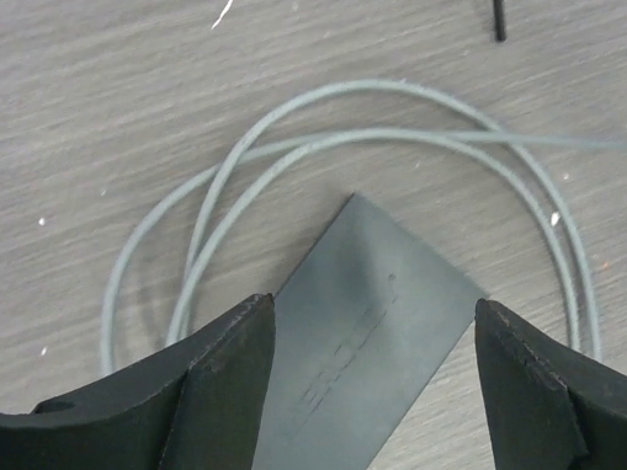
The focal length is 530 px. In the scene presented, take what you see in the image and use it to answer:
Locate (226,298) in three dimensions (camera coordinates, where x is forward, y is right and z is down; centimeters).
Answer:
(31.9, -5.0, 3.7)

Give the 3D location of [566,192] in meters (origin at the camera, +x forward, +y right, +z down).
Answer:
(0.326, 0.163, -0.028)

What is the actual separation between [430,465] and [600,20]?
0.307 meters

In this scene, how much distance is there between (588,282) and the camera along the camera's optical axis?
32.3cm

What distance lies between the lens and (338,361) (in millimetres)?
296

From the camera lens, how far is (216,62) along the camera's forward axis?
1.057ft

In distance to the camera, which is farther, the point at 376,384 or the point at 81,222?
the point at 81,222

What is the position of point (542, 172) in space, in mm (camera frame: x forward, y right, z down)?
(323, 145, -40)

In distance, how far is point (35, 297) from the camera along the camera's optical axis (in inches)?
12.47

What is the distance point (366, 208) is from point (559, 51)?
169mm

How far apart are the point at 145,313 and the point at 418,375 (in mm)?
160

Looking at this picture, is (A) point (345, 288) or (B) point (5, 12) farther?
(B) point (5, 12)

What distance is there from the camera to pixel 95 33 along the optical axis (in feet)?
1.053

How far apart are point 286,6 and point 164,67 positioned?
0.262ft

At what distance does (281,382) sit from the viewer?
295 millimetres

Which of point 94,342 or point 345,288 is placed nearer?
point 345,288

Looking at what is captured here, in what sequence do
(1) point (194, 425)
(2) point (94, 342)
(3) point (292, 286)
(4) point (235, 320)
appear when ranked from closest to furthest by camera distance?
(1) point (194, 425), (4) point (235, 320), (3) point (292, 286), (2) point (94, 342)

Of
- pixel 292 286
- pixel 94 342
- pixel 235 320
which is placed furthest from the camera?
pixel 94 342

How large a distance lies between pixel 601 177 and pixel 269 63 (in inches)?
8.77

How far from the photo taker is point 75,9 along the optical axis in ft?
1.054

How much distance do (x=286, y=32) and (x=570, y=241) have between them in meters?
0.220

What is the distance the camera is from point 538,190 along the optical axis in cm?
32.6

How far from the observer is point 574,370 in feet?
0.277
